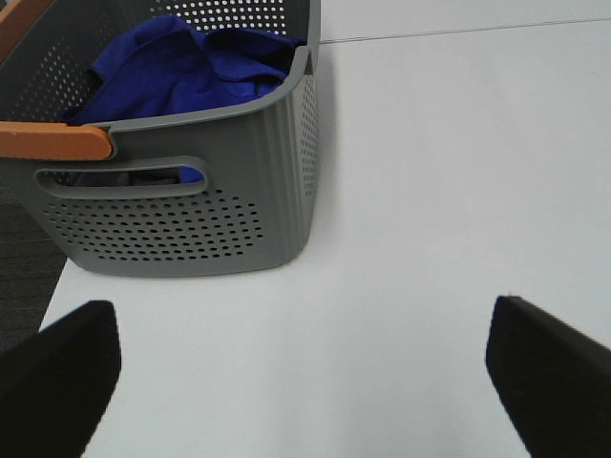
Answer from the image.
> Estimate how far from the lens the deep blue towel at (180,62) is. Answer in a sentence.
The depth is 499 mm.
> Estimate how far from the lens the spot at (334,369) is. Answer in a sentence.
The depth is 372 mm.
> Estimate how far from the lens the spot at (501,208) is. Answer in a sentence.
The depth is 464 mm.
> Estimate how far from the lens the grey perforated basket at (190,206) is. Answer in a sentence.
The depth is 356 mm.
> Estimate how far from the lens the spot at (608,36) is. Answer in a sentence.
The depth is 644 mm.
